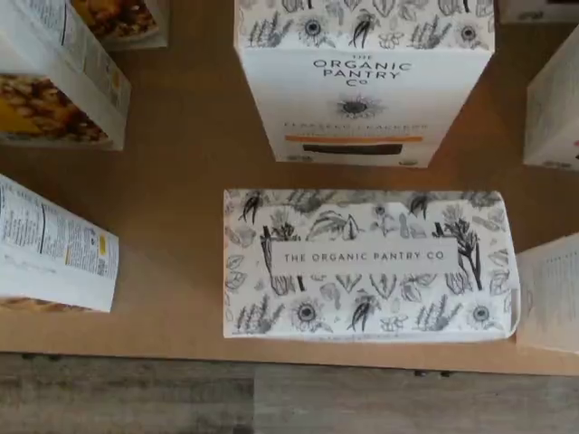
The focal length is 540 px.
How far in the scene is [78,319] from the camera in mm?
412

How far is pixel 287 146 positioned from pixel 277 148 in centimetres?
1.0

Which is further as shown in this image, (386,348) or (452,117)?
(386,348)

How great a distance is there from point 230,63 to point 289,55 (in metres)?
0.205

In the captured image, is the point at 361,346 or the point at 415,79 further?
the point at 361,346

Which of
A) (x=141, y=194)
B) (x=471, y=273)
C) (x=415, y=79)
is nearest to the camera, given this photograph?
(x=471, y=273)

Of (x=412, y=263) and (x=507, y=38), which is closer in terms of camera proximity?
(x=412, y=263)

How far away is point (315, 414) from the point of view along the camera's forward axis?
46.1 centimetres

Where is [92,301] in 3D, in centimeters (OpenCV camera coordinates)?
(-14.0, 5.1, 37.7)

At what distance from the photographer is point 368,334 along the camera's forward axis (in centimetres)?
22.7

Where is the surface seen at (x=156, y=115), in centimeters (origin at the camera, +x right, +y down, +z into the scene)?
(-11.4, -9.0, 44.3)

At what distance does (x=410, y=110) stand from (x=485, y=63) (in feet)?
0.203

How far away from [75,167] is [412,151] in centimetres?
26.2

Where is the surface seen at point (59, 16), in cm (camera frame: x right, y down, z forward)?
(-13.9, -12.2, 32.0)

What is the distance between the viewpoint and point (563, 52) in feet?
1.180

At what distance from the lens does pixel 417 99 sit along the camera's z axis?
304 mm

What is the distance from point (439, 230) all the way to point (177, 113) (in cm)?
28.4

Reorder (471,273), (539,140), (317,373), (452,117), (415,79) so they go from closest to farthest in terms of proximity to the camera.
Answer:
(471,273) → (415,79) → (452,117) → (539,140) → (317,373)

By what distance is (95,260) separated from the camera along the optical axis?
37.3 centimetres

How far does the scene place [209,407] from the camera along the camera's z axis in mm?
466

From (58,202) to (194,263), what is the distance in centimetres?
11.9

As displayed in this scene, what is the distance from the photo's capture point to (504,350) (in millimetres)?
396

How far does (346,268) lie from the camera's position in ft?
0.742
